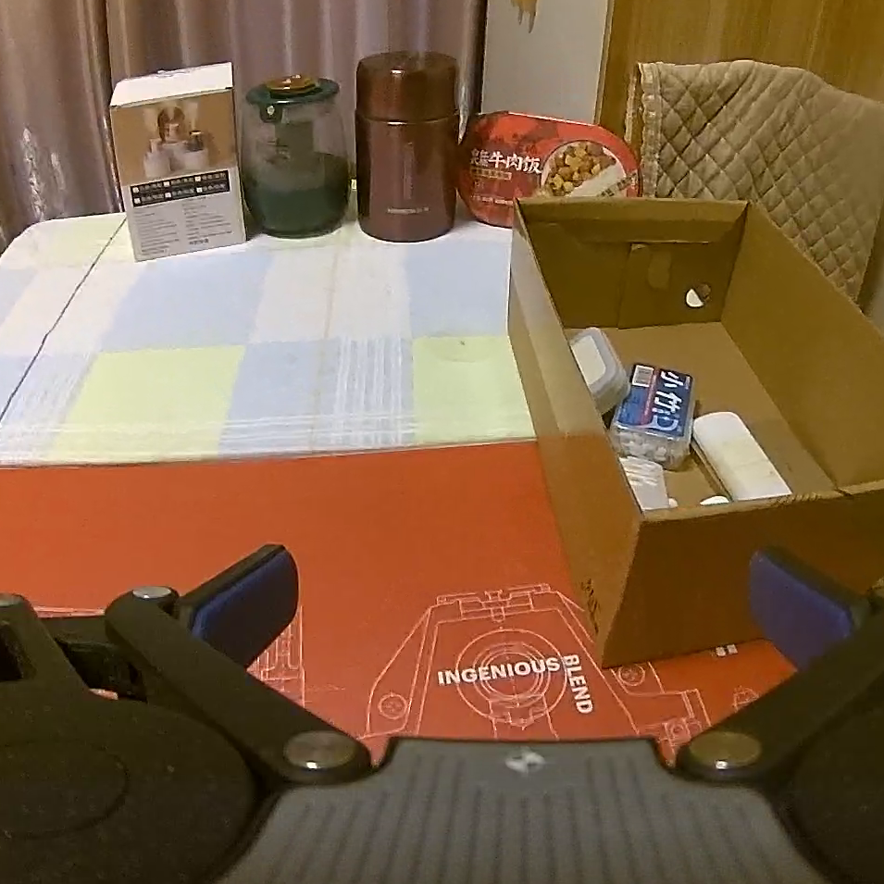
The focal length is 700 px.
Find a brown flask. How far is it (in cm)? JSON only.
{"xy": [408, 145], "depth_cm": 67.9}
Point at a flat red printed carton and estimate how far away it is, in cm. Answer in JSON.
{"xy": [172, 539], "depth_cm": 40.8}
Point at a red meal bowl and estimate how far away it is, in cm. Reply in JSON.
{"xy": [552, 168], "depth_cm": 73.6}
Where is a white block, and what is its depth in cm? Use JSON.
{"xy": [737, 451], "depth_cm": 47.5}
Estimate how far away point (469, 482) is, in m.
0.477
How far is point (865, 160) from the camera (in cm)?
86.2
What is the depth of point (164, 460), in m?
0.462
